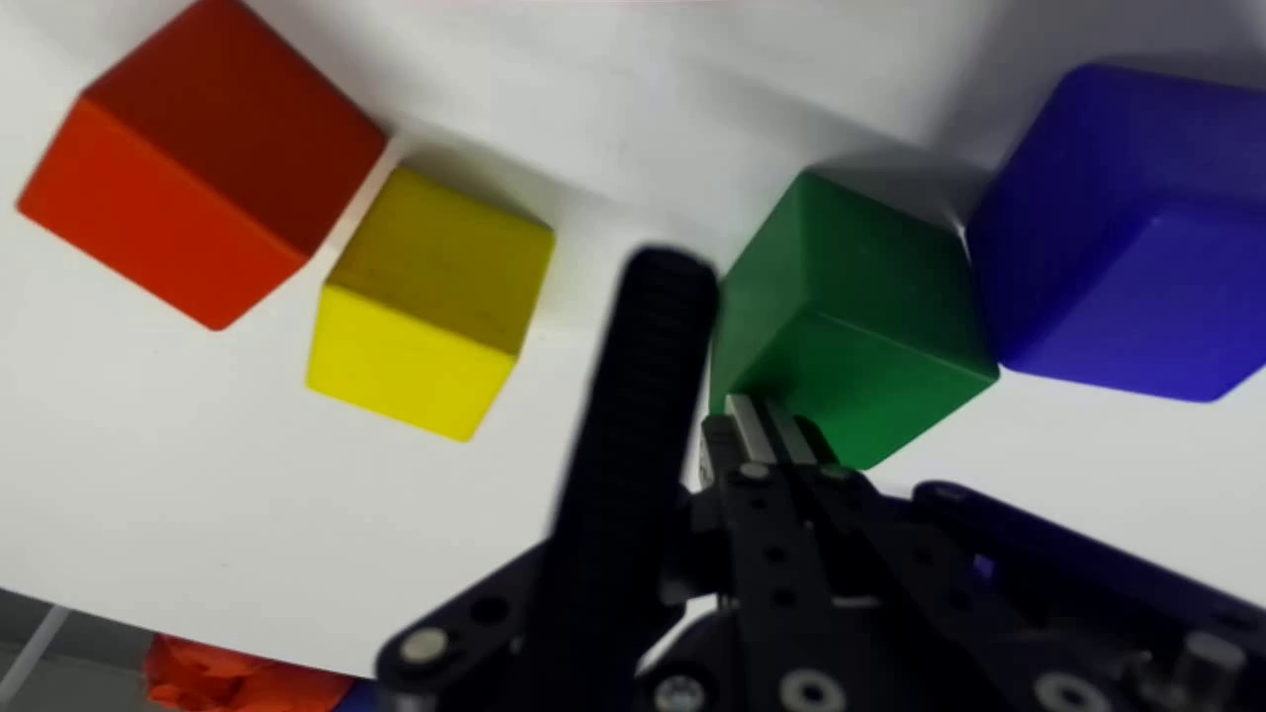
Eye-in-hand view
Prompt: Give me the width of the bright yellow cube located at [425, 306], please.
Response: 2 inches

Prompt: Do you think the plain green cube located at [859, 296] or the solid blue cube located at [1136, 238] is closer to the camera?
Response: the solid blue cube

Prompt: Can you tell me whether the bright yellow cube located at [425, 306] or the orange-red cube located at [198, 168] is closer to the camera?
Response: the orange-red cube

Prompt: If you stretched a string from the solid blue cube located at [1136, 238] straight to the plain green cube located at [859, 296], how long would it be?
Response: 2 inches

